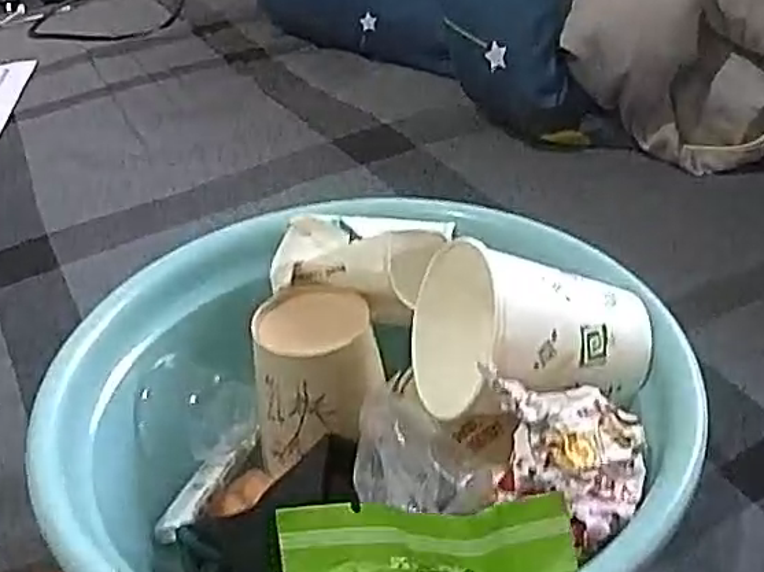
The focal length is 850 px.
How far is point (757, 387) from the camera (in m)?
0.487
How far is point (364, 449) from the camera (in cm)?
32.8
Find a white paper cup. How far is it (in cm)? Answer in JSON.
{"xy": [490, 310], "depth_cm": 32.6}
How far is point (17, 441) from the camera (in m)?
0.408
